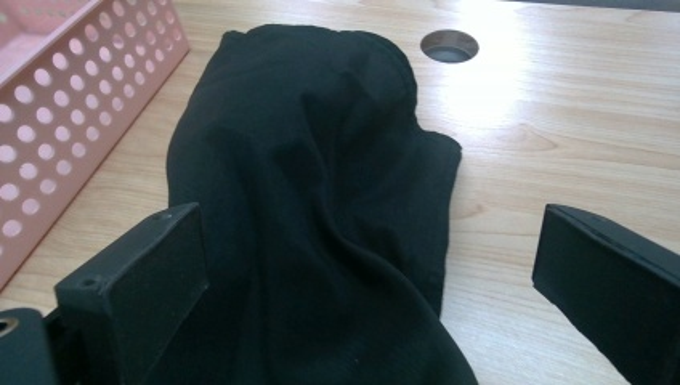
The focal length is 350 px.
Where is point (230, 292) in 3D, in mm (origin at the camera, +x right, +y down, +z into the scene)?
(-40, 36, 128)

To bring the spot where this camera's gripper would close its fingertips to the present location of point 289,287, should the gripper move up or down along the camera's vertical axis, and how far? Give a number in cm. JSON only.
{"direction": "down", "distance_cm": 2.7}

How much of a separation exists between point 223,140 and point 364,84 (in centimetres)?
8.8

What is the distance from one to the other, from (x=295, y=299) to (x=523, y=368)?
115 millimetres

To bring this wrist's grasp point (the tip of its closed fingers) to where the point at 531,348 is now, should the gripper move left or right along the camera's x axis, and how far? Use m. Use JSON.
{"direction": "right", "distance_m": 0.083}

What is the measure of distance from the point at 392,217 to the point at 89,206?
0.661 ft

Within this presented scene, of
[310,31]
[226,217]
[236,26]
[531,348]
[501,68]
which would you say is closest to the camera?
[226,217]

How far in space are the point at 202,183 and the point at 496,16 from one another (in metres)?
0.318

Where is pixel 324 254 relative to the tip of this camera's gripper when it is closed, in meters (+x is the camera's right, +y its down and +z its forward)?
(-0.014, 0.016, 0.024)

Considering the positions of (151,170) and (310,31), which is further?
(151,170)

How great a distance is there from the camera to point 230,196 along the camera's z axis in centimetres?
13.1

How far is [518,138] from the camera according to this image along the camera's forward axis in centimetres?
23.7

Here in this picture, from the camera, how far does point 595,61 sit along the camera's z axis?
0.905ft

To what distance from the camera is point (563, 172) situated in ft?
0.720

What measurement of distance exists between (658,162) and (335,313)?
0.231m

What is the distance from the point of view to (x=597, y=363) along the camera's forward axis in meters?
0.160

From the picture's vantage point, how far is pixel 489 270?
18.8 cm

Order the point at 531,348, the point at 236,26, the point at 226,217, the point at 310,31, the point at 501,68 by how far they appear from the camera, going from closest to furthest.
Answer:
the point at 226,217 < the point at 531,348 < the point at 310,31 < the point at 501,68 < the point at 236,26

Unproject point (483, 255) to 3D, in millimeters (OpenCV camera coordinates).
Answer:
(80, 35, 193)

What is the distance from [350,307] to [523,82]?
233 millimetres

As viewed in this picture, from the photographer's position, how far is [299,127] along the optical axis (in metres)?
0.142

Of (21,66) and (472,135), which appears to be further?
(472,135)

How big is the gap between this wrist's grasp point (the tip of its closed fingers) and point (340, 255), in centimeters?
3.1

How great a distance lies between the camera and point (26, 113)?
0.192 metres

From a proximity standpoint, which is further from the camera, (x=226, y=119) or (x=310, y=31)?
(x=310, y=31)

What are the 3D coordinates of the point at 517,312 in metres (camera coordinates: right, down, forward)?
(0.090, 0.060, 0.175)

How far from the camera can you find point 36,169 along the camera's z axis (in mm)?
204
